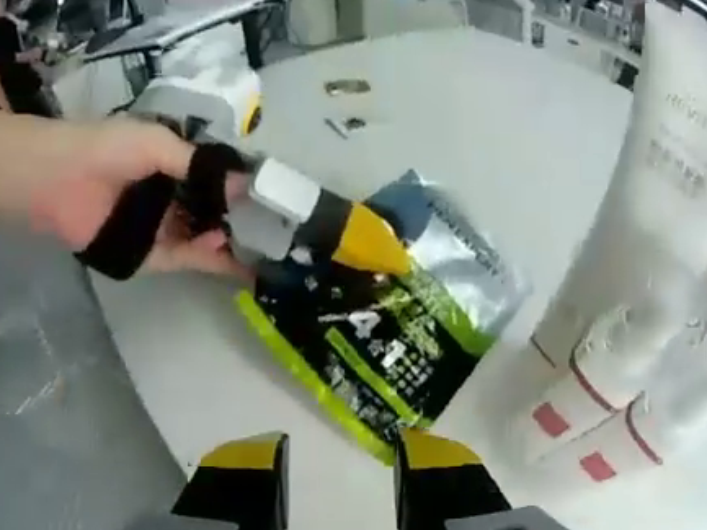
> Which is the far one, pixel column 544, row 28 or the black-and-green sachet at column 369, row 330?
pixel column 544, row 28
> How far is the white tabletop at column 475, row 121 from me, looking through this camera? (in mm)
382
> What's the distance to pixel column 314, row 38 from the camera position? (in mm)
3090
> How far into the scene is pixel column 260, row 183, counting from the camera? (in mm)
151
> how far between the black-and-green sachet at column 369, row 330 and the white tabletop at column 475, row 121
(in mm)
321
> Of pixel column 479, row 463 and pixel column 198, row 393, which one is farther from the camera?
pixel column 198, row 393
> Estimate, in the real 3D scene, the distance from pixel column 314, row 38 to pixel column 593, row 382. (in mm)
3904
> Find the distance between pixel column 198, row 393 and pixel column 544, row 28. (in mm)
2537
